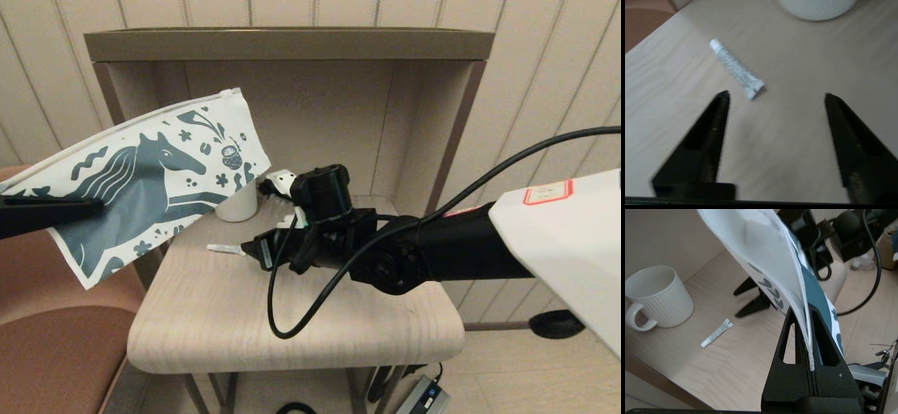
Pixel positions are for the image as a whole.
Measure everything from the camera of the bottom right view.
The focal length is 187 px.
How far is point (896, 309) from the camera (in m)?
1.35
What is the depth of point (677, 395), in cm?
32.9
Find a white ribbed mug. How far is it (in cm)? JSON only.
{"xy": [658, 297], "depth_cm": 33.6}
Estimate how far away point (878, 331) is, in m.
1.23
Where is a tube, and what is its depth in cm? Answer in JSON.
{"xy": [716, 333], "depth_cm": 38.1}
